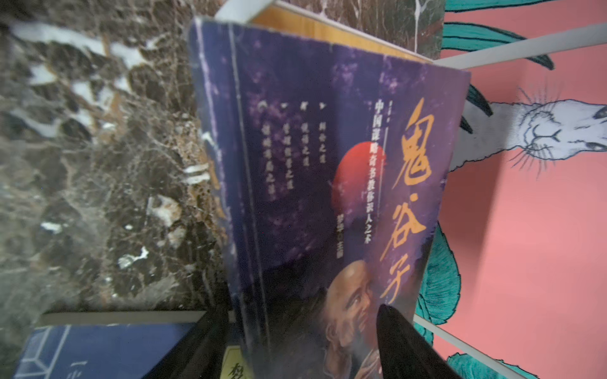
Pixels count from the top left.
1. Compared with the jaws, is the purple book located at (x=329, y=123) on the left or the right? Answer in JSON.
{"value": "right"}
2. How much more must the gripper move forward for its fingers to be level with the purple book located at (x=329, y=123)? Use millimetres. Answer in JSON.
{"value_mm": 22}
